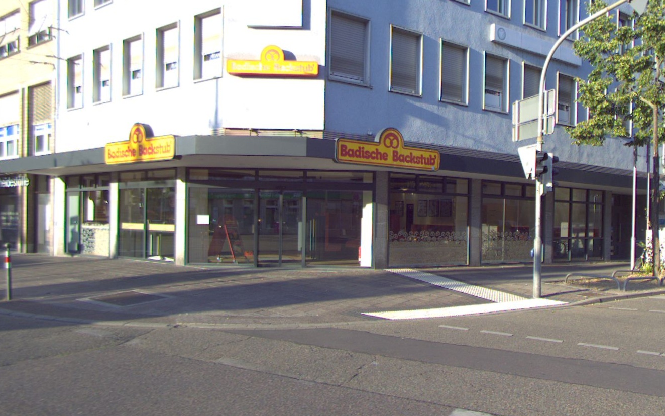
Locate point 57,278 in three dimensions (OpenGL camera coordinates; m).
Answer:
(-6.49, -1.62, -12.68)

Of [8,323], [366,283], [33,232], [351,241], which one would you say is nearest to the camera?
[8,323]

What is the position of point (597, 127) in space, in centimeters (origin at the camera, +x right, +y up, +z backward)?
(785, 229, -1387)

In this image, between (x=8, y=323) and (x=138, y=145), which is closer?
(x=8, y=323)

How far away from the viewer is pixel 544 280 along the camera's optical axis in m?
12.3

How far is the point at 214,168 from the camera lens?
1429 centimetres

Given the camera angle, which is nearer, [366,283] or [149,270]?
[366,283]

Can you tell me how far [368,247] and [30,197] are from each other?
14.9m

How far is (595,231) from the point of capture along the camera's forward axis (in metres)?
18.6

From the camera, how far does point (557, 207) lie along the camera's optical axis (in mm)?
20292

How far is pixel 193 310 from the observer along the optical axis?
8607 mm

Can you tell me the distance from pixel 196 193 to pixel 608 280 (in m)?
11.8

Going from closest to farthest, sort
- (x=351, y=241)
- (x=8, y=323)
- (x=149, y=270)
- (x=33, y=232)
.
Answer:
1. (x=8, y=323)
2. (x=149, y=270)
3. (x=351, y=241)
4. (x=33, y=232)

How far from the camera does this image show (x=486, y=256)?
52.1ft

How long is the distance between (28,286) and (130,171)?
5.10 meters

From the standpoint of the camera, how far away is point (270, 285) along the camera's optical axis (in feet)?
36.3

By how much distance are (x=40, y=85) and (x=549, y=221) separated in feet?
65.0

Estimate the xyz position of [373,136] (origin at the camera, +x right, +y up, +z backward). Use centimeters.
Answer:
(101, 162, -1177)

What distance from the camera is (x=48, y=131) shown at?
64.1 ft

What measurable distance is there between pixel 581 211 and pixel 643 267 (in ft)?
18.2

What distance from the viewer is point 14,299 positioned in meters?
10.1

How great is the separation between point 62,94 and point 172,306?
1305 cm
